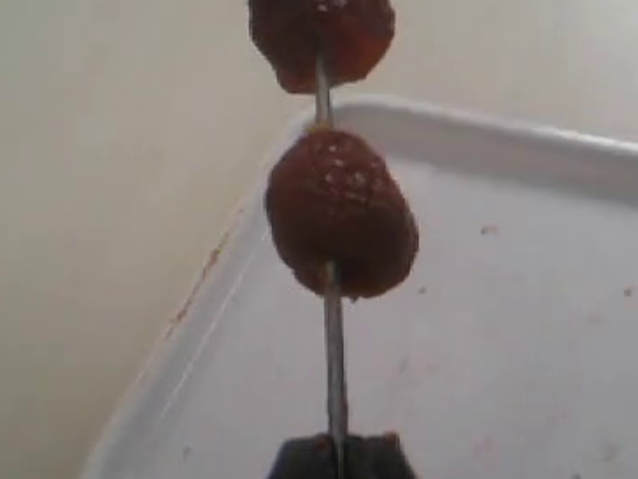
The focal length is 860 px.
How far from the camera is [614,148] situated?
300 millimetres

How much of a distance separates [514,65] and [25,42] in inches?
9.14

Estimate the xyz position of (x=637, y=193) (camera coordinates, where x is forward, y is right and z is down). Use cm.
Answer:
(29.3, 10.7, -1.5)

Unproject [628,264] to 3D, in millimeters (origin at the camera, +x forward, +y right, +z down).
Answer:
(279, 100, 8)

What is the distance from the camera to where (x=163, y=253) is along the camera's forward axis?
326 mm

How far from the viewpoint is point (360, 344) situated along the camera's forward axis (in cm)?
28.2

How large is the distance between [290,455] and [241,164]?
24.4 centimetres

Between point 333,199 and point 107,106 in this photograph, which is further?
point 107,106

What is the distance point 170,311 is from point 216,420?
4.9cm

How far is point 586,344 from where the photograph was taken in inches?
10.45

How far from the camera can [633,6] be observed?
0.348 meters

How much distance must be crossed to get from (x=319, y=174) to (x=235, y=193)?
22.2 centimetres

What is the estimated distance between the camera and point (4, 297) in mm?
330

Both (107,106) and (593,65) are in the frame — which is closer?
(593,65)

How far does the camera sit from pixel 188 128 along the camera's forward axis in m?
0.362

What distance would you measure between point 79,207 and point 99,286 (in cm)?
4.2

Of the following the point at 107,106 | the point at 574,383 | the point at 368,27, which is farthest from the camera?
the point at 107,106

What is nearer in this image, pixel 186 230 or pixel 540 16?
pixel 186 230

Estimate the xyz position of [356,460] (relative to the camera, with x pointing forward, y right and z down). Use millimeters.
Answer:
(105, 5, 27)

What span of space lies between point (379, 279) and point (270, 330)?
17.6cm

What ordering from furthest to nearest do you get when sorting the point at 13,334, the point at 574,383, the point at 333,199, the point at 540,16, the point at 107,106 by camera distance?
the point at 107,106, the point at 540,16, the point at 13,334, the point at 574,383, the point at 333,199

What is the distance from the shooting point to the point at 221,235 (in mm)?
318

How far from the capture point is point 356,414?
0.268 m
